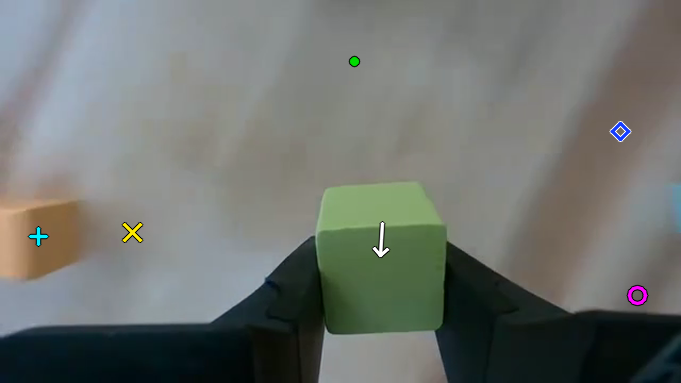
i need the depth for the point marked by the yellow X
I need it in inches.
6.5 inches.

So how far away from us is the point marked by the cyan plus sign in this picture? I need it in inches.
5.6 inches.

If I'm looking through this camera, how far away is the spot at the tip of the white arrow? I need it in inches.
3.1 inches.

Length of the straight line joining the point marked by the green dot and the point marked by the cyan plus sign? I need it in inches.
6.1 inches.

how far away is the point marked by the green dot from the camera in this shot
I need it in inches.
6.2 inches.

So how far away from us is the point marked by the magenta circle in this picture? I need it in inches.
6.7 inches.

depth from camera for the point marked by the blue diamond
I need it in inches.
6.4 inches.

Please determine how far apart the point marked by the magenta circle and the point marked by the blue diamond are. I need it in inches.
3.3 inches.

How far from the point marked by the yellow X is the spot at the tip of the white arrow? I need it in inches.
5.4 inches.

